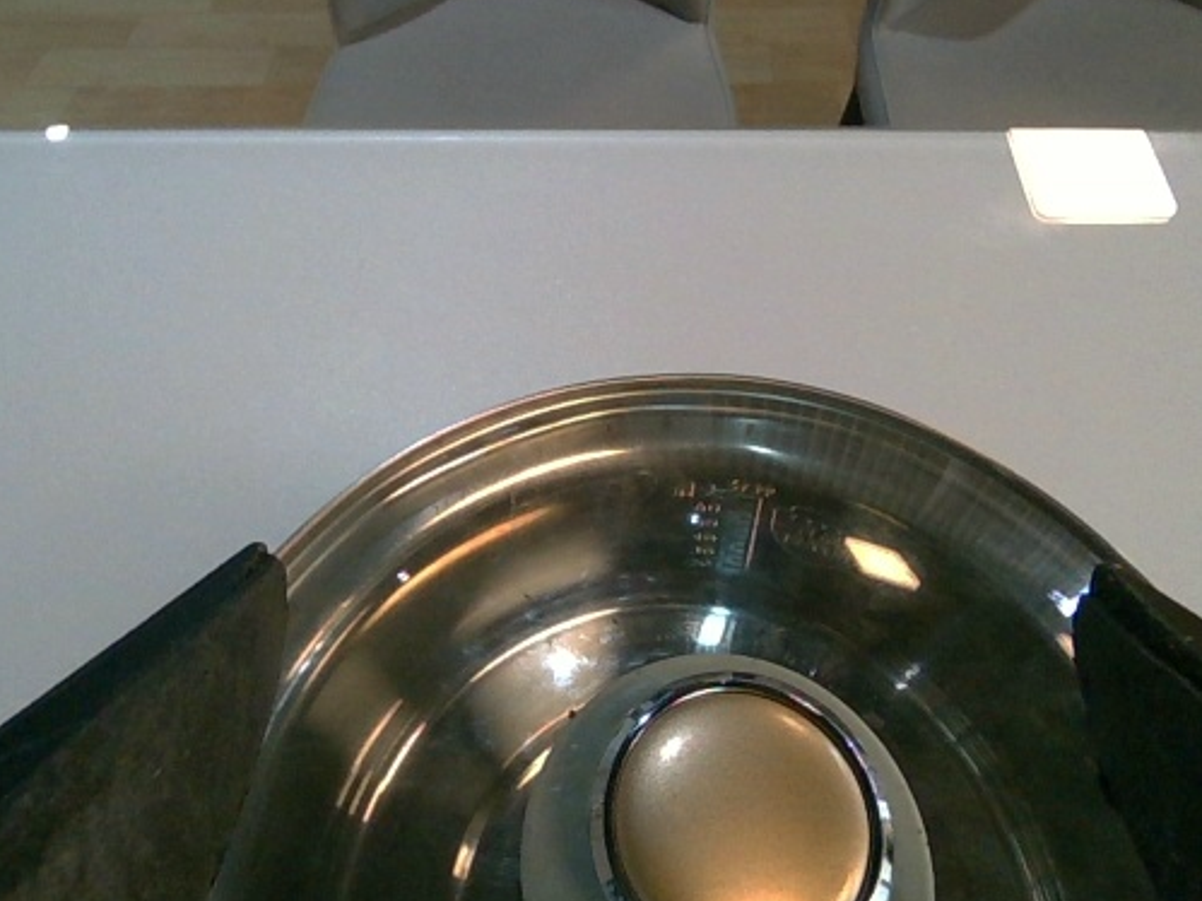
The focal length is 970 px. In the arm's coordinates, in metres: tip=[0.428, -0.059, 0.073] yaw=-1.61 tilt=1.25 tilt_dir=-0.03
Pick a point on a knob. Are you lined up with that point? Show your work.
Knob: pixel (747, 817)
Where the gripper would land if lowered vertically: (647, 785)
Gap right in the picture ≈ 0.015 m
Gap up in the picture ≈ -0.004 m
Picture right, in the arm's axes = (cos(yaw), sin(yaw)) = (cos(-1.61), sin(-1.61)) = (-0.039, -0.999)
Picture up, in the arm's axes = (-sin(yaw), cos(yaw)) = (0.999, -0.039)
Move = gap right · picture right + gap up · picture up = 0.015 · (-0.039, -0.999) + (-0.004) · (0.999, -0.039) = (-0.005, -0.015) m
Target = tip + move = (0.428, -0.059) + (-0.005, -0.015) = (0.423, -0.074) m
Distance to move = √((-0.005)² + (-0.015)²) = 0.016 m
Lined up (within 0.02 m)? 0.016 < 0.02, so yes
